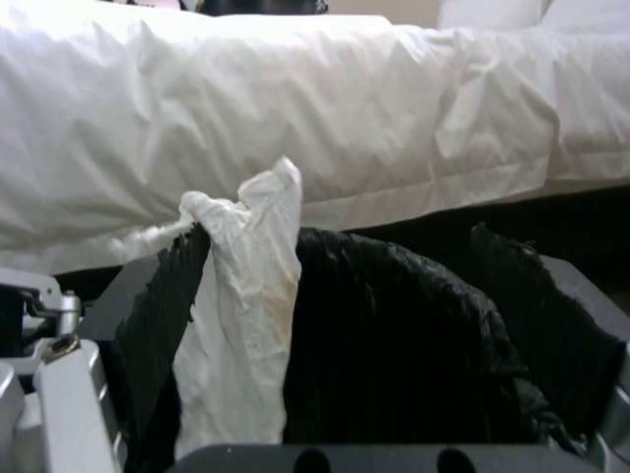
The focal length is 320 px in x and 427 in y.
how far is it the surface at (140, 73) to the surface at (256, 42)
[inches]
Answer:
Roughly 5.3 in
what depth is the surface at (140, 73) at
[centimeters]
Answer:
Roughly 35.7 cm
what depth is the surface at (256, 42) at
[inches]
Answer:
Roughly 15.4 in
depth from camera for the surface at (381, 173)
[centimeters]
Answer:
Roughly 47.1 cm
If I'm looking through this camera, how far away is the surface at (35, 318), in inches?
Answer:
Roughly 6.6 in
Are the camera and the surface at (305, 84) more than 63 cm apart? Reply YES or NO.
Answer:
NO
